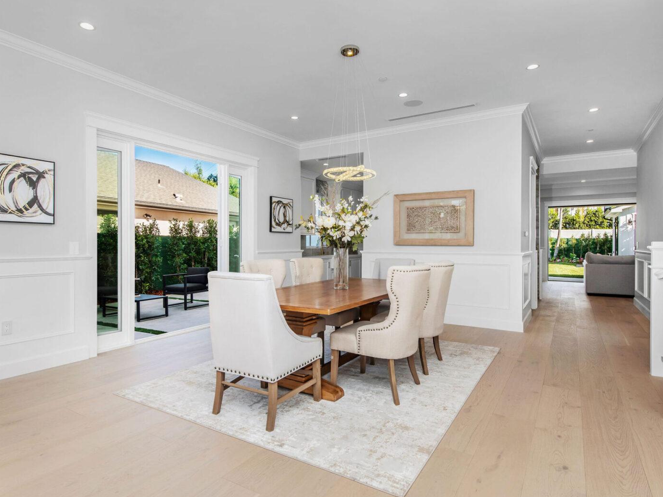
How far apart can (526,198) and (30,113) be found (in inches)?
227

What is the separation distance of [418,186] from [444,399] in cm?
343

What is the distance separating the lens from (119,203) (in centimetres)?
406

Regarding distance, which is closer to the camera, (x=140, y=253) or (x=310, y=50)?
(x=310, y=50)

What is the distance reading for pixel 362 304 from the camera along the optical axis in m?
2.81

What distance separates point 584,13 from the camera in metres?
2.86

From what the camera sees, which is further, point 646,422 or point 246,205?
point 246,205

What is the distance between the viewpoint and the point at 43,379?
10.2 ft

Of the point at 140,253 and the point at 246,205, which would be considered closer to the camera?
the point at 246,205

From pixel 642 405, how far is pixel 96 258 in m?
4.61

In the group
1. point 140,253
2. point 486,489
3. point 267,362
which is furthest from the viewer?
point 140,253

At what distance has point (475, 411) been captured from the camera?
8.46 feet

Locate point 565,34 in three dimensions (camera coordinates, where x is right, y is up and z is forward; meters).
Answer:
(1.84, 1.69, 3.14)

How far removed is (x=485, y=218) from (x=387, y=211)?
1372mm

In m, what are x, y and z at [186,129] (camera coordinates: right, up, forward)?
(-1.74, 1.42, 4.66)

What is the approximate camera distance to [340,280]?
139 inches

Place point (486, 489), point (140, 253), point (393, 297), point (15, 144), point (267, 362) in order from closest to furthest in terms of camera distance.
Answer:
point (486, 489)
point (267, 362)
point (393, 297)
point (15, 144)
point (140, 253)

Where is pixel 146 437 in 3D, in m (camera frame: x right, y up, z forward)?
(-1.05, -1.07, 2.19)

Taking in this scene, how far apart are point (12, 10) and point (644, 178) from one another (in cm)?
834

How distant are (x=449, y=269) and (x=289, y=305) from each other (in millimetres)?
1388

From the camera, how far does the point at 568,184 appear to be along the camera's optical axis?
9718 mm

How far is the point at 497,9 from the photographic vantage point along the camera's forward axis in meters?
2.82

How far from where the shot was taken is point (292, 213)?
254 inches
